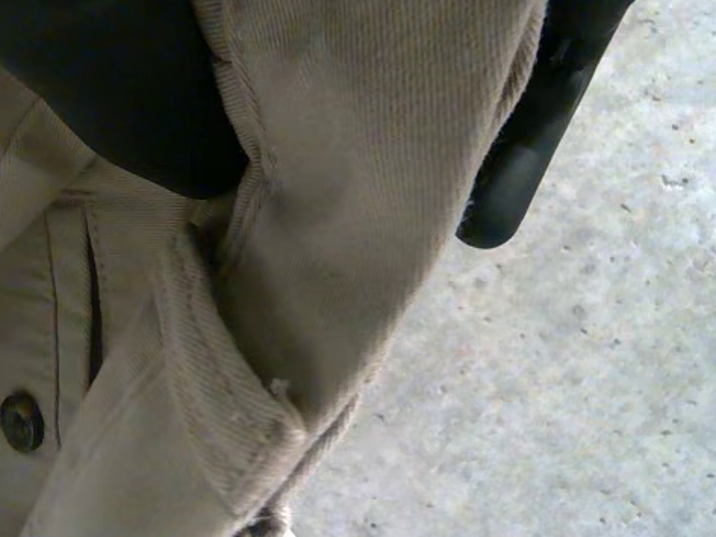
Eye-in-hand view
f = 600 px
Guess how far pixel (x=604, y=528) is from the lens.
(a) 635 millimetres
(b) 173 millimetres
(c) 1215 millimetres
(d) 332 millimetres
a
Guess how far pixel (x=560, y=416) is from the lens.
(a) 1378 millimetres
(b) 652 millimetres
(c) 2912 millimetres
b
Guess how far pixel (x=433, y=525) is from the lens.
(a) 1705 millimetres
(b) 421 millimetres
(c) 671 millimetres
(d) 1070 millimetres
c
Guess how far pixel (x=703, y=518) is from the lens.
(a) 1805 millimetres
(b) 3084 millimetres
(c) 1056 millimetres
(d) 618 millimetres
d
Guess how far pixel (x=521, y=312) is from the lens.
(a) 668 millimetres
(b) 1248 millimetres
a
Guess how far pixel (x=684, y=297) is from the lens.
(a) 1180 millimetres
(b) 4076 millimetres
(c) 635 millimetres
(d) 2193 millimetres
c
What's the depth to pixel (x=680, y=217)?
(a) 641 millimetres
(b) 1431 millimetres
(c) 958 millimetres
a
